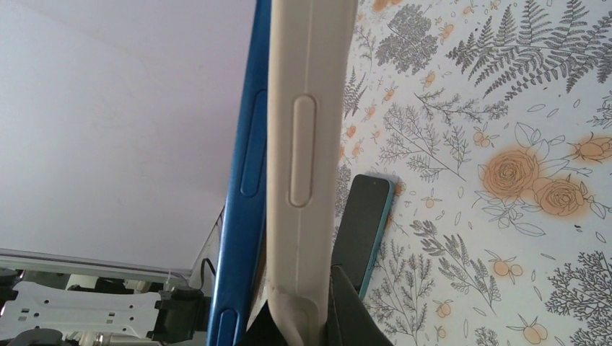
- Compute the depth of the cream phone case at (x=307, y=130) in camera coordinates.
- 4.8 cm.
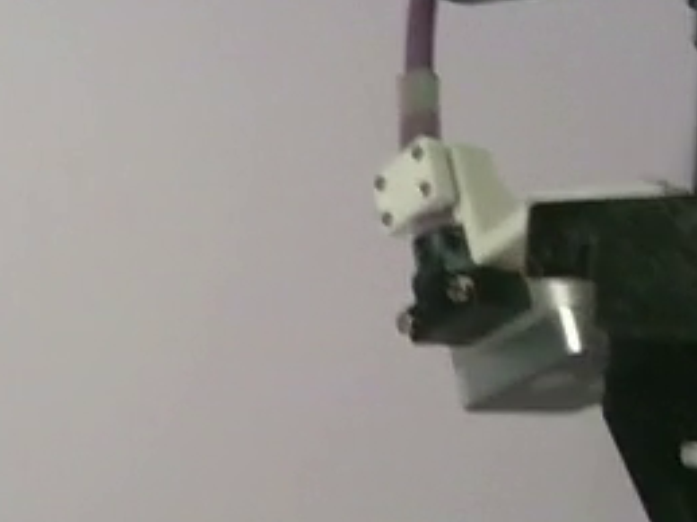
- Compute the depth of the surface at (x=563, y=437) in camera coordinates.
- 51.4 cm.
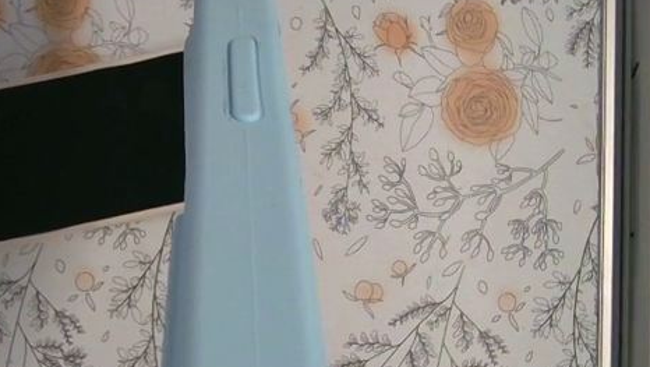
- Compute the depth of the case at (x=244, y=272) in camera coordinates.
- 6.3 cm.
